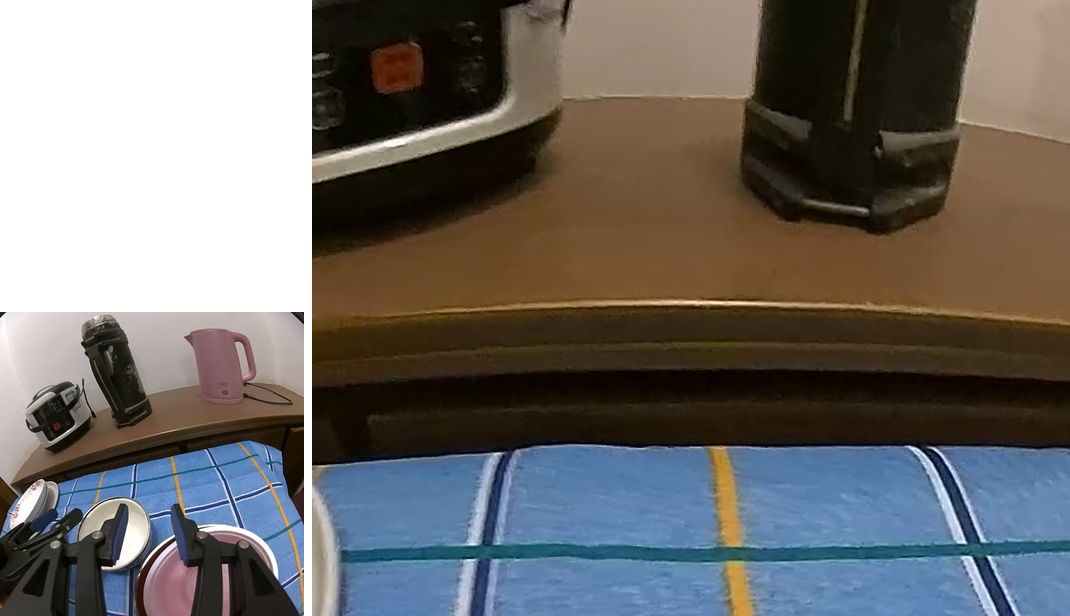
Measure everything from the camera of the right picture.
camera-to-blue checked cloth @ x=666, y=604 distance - 19.1cm
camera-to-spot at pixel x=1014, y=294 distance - 28.8cm
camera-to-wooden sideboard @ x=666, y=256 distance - 29.9cm
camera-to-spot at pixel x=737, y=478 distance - 24.0cm
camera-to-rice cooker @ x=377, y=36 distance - 27.9cm
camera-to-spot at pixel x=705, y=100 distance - 60.8cm
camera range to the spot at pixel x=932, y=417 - 28.3cm
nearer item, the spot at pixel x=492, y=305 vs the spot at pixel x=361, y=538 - the spot at pixel x=361, y=538
